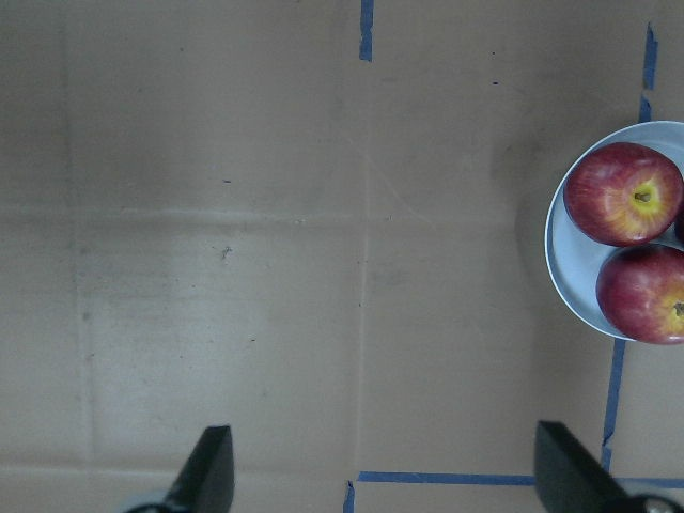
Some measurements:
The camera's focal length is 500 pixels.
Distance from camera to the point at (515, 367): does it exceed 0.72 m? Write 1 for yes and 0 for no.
0
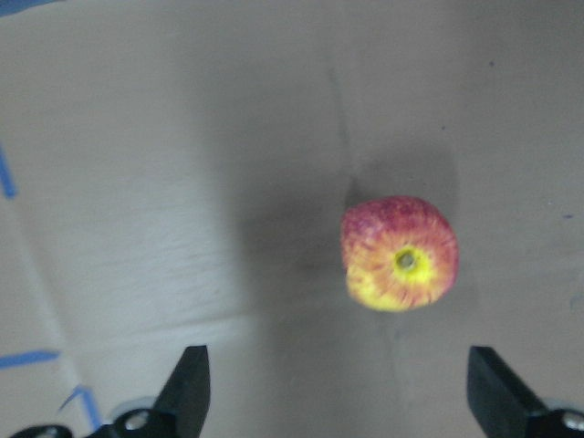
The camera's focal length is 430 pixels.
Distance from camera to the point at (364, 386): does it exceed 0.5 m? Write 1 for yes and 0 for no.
0
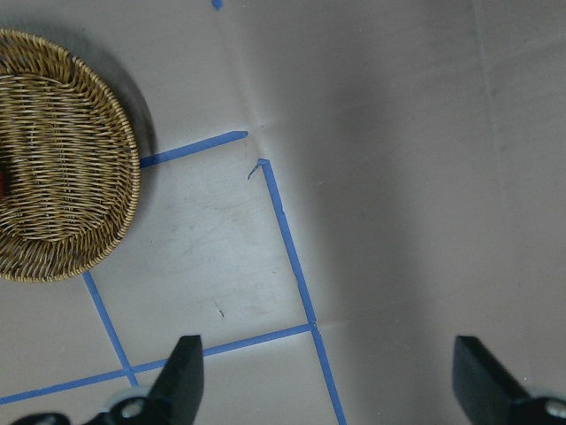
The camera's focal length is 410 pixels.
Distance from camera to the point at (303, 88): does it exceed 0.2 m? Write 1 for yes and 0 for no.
1
